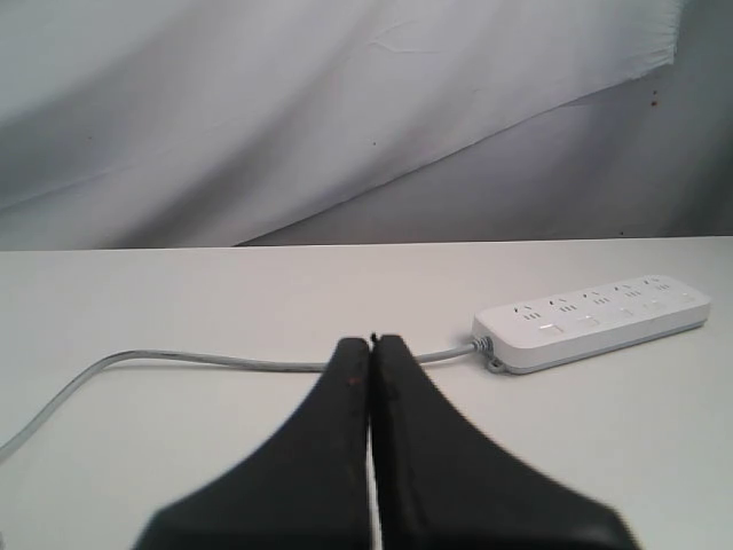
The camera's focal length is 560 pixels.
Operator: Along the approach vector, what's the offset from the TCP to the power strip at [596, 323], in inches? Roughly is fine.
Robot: 14 in in the pointing direction.
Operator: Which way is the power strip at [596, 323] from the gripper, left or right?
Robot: Right, that's it.
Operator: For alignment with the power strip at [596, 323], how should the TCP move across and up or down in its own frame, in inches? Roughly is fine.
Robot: It's 8 in to the right and 7 in down.
